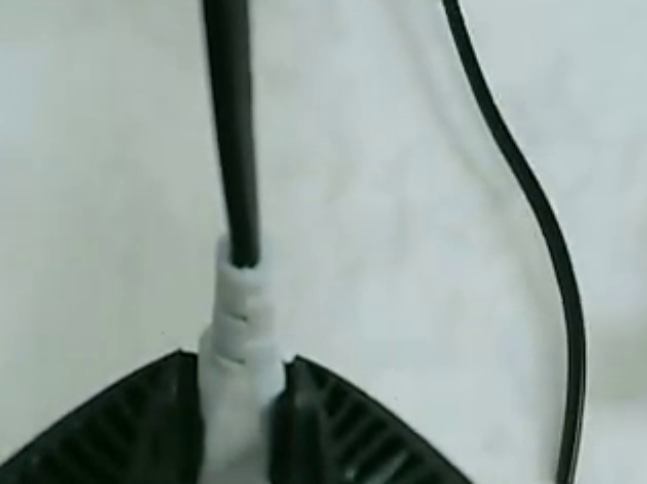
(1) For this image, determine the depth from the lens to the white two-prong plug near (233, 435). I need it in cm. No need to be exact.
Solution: 13
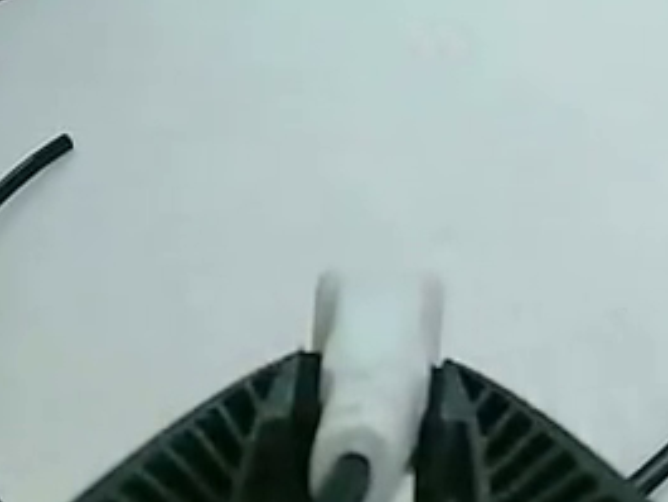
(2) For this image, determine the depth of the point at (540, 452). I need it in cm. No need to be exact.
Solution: 11
